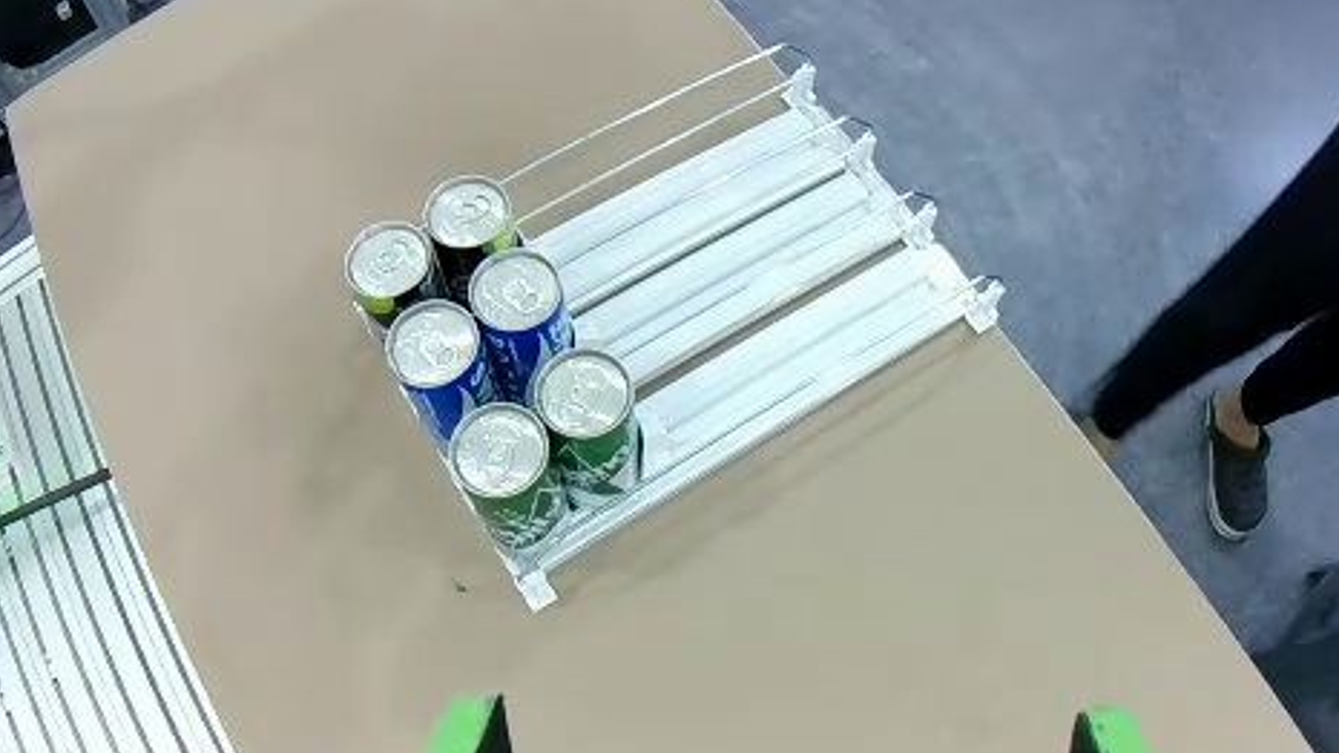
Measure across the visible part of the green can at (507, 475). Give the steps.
Physical size ≈ 4.8 cm
Edges: (467, 496), (549, 455)
Size in pixels = √((549 − 467)² + (496 − 455)²) = 92 px
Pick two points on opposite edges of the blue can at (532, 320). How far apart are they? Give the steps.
Physical size ≈ 4.7 cm
Edges: (483, 337), (565, 310)
Size in pixels = √((565 − 483)² + (337 − 310)²) = 86 px
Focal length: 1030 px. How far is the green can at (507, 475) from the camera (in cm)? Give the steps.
Distance = focal length × physical size / size in pixels = 1030 × 4.8 / 92 = 53.7 cm
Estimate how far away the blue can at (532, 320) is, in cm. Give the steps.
Distance = focal length × physical size / size in pixels = 1030 × 4.7 / 86 = 56.3 cm
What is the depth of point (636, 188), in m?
0.736
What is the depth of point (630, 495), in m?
0.657
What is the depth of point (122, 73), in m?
0.750
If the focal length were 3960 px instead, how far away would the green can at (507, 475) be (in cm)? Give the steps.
Distance = focal length × physical size / size in pixels = 3960 × 4.8 / 92 = 206.6 cm
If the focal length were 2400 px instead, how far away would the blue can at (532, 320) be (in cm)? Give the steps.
Distance = focal length × physical size / size in pixels = 2400 × 4.7 / 86 = 131.2 cm
